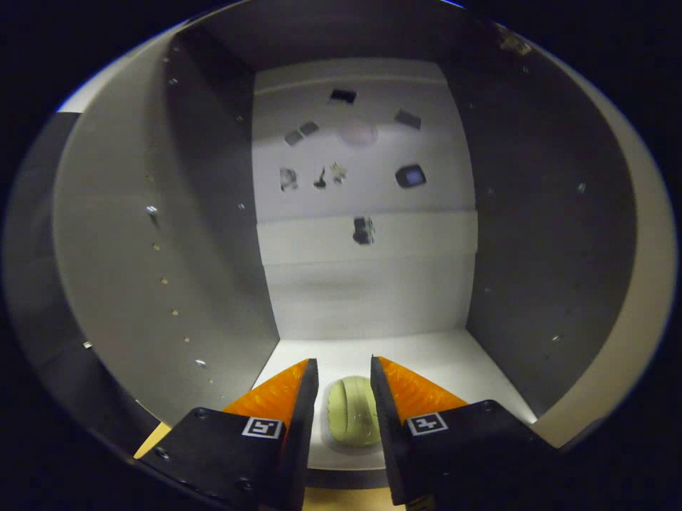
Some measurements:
In three-dimensional space, how far apart are pixel 524,356 and pixel 499,326, in millimetres? No need to be exact. Digits only.
Answer:
74
Of pixel 419,111 and pixel 501,245, which one is farther from the camera?
Answer:
pixel 419,111
Please tell me the depth of pixel 400,406 as seen from the camera. In millimetres, please. No need to be exact. Digits only.
Answer:
81
Pixel 524,356 and pixel 466,216: how much farther off is the second one, in millimetres? No need to be exact. Digits only.
Answer:
137
I'm trying to tell which is farther from the camera, pixel 350,419 or pixel 499,326.
Answer:
pixel 499,326
How far apart, point to point, are pixel 419,111 and pixel 400,406, in millimetres? No need to be exact. Digits only.
Answer:
427
